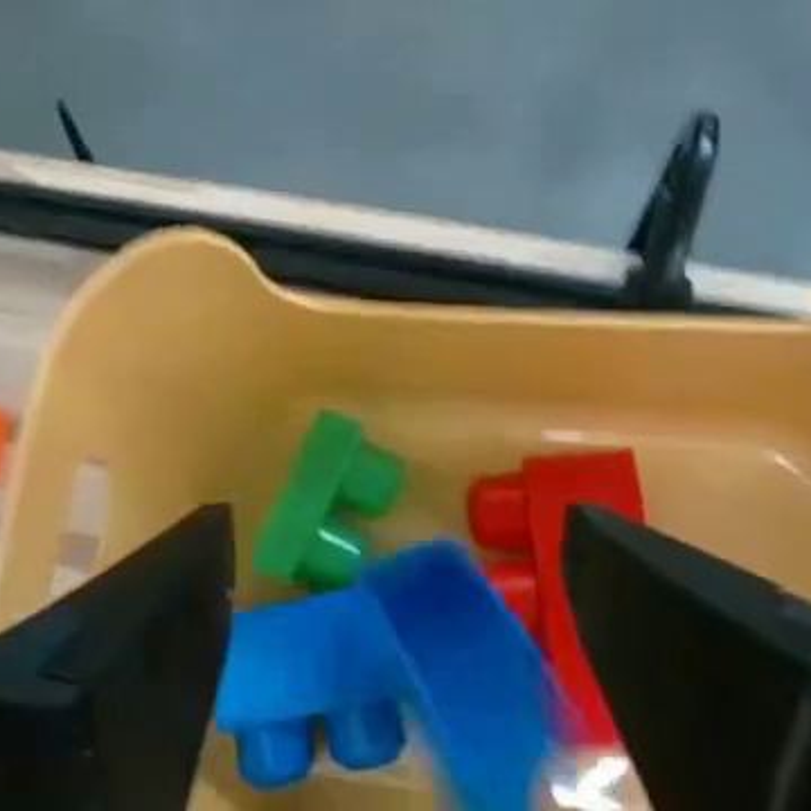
gripper advance to level with the blurred blue block located at (449, 665): 0.071 m
the green block located at (330, 501) axial distance ahead of gripper: 0.149 m
the green block located at (330, 501) lateral position vs fingertips: 0.014 m to the left
in-plane offset from the gripper axis to the blurred blue block located at (449, 665): 0.020 m to the right, 0.085 m down
